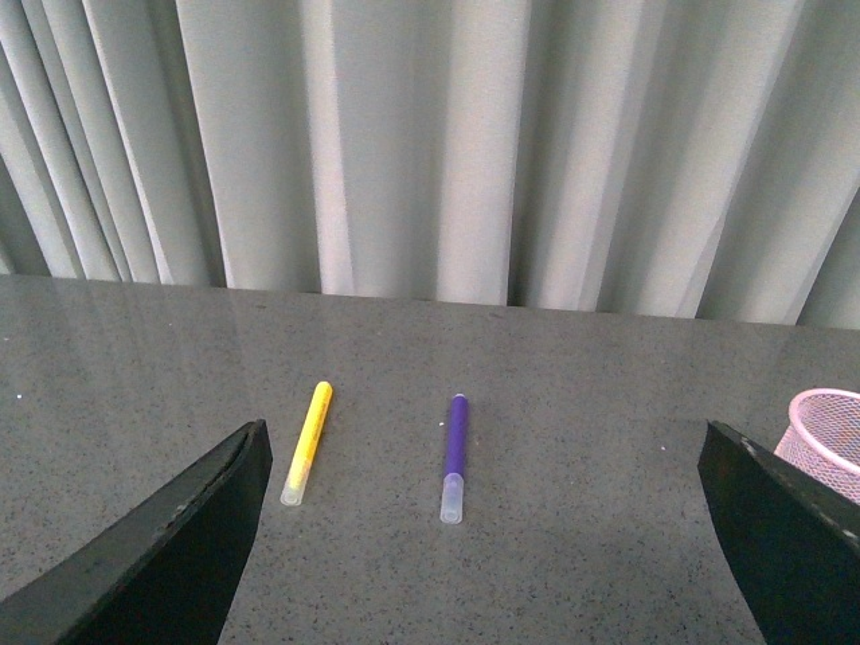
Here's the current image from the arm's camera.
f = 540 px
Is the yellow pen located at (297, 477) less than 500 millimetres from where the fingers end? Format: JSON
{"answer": true}
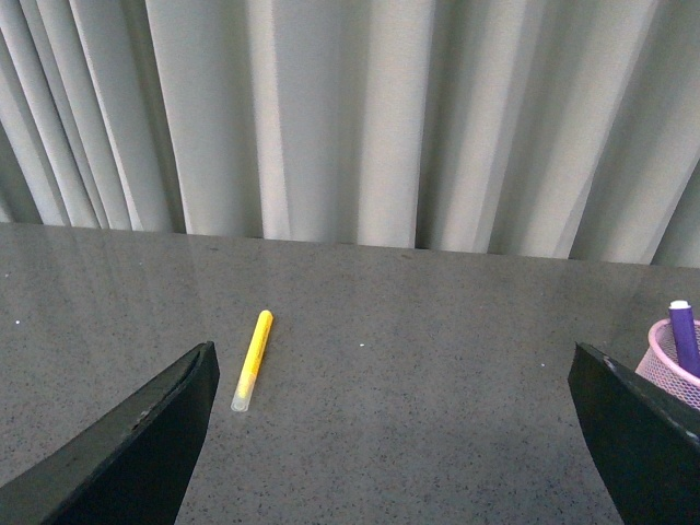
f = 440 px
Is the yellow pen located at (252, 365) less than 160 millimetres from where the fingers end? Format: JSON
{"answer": false}
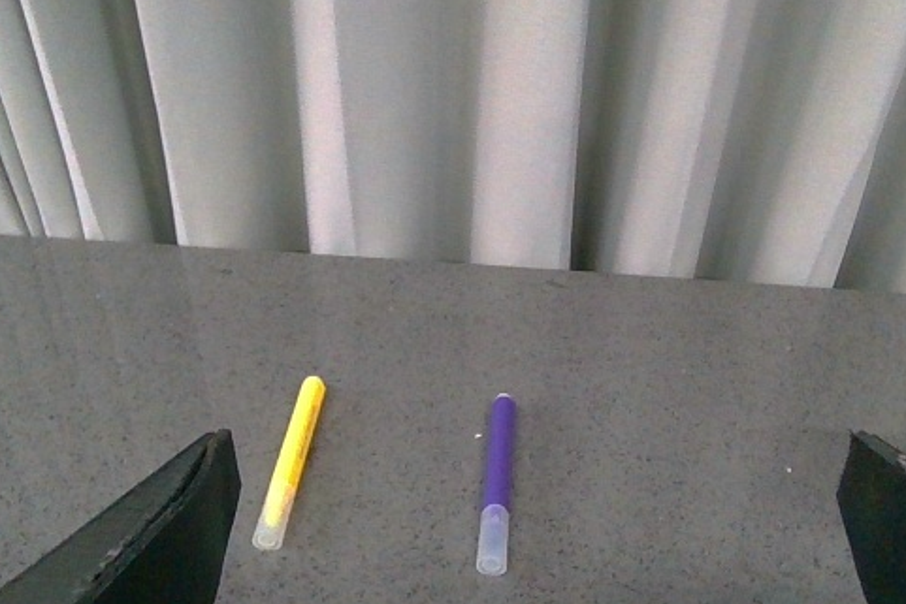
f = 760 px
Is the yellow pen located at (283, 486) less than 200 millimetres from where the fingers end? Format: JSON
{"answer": false}
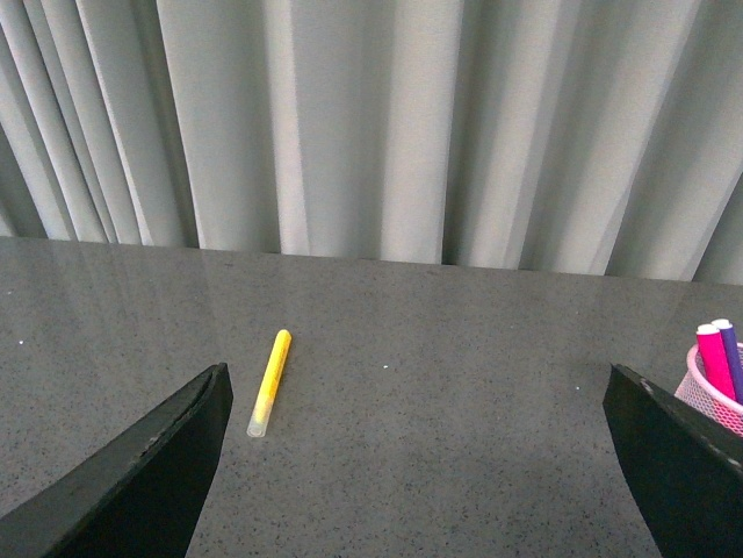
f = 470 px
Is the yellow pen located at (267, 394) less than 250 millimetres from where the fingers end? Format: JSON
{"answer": false}
